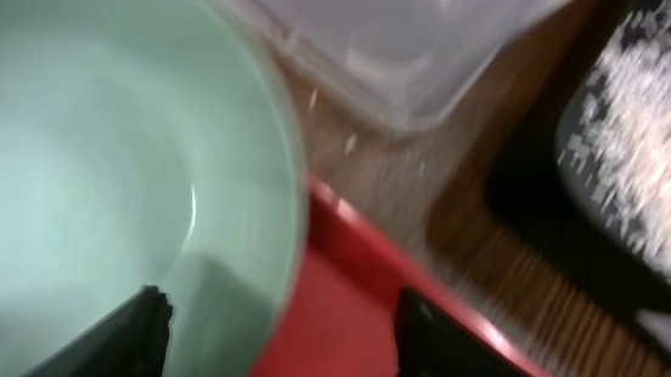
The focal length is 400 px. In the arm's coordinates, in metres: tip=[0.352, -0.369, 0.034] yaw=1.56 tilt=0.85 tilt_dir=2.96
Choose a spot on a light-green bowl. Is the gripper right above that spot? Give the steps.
Light-green bowl: pixel (96, 159)
Where the gripper would land: (258, 311)
Offset right in the image ≈ -0.054 m
Offset up in the image ≈ 0.043 m
Image right, in the arm's axes = (cos(yaw), sin(yaw)) = (cos(1.56), sin(1.56)) = (0.011, 1.000)
Image up, in the arm's axes = (-sin(yaw), cos(yaw)) = (-1.000, 0.011)
Move = offset right * image right + offset up * image up = -0.054 * (0.011, 1.000) + 0.043 * (-1.000, 0.011) = (-0.044, -0.054) m
New position = tip + move = (0.352, -0.369) + (-0.044, -0.054) = (0.308, -0.423) m
Distance to move = sqrt((-0.044)^2 + (-0.054)^2) = 0.070 m
Lined up (within 0.02 m)? 0.070 >= 0.02, so no
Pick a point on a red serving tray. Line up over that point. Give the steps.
Red serving tray: pixel (332, 347)
Where the gripper would land: (258, 311)
Offset right in the image ≈ 0.026 m
Offset up in the image ≈ -0.011 m
Image right, in the arm's axes = (cos(yaw), sin(yaw)) = (cos(1.56), sin(1.56)) = (0.011, 1.000)
Image up, in the arm's axes = (-sin(yaw), cos(yaw)) = (-1.000, 0.011)
Move = offset right * image right + offset up * image up = 0.026 * (0.011, 1.000) + (-0.011) * (-1.000, 0.011) = (0.011, 0.026) m
New position = tip + move = (0.352, -0.369) + (0.011, 0.026) = (0.363, -0.343) m
Distance to move = sqrt(0.011^2 + 0.026^2) = 0.028 m
Lined up before the move (within 0.02 m)? 0.028 >= 0.02, so no
